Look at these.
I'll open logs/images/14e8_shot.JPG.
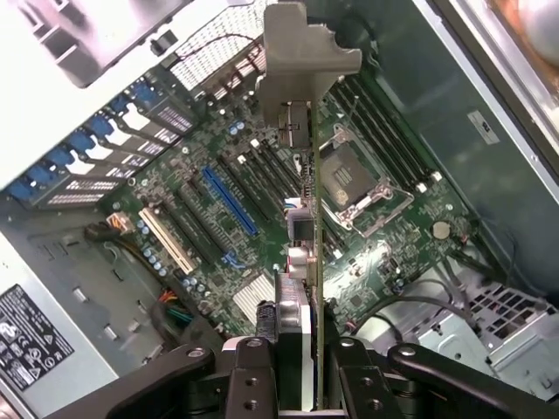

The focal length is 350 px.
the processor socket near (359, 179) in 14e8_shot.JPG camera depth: 15.0 inches.
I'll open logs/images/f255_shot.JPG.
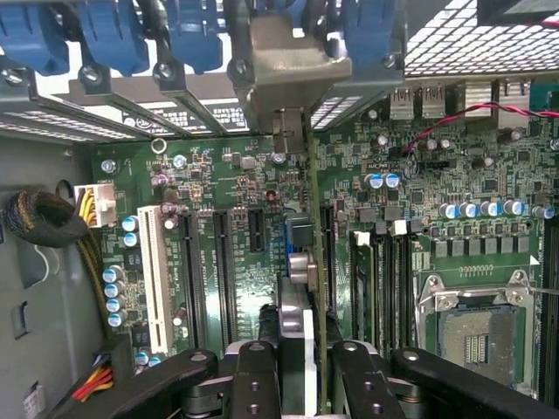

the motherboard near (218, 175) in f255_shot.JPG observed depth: 8.0 inches.
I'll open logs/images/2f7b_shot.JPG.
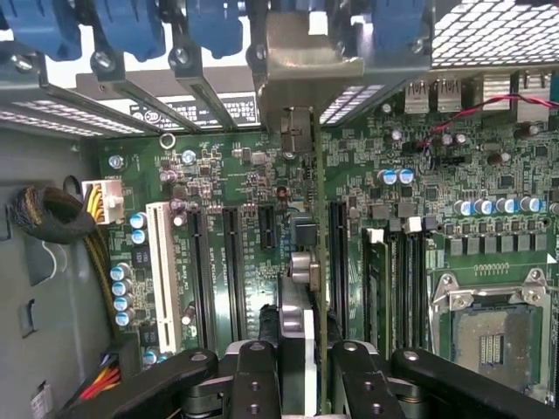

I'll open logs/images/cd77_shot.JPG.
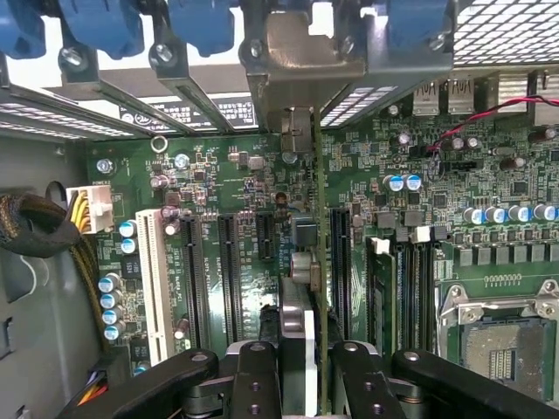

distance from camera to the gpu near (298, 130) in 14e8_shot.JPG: 4.8 inches.
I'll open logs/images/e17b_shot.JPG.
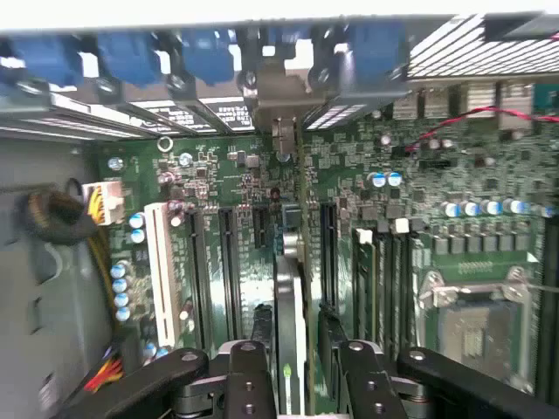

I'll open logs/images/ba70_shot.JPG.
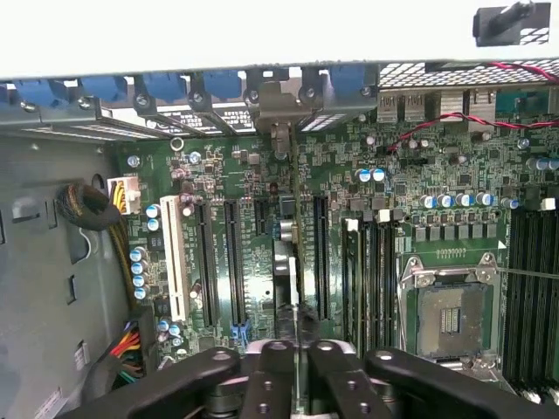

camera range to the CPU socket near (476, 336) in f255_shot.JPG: 8.6 inches.
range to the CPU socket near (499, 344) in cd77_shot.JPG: 7.9 inches.
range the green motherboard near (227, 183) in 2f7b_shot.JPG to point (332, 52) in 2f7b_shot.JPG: 4.8 inches.
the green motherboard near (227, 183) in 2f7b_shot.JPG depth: 7.9 inches.
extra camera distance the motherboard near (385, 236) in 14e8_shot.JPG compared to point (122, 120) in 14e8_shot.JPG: 4.3 inches.
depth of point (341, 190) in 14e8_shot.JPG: 15.0 inches.
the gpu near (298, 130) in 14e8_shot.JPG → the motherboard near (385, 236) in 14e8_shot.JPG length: 11.5 inches.
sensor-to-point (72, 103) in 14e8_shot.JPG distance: 9.1 inches.
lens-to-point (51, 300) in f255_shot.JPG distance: 6.7 inches.
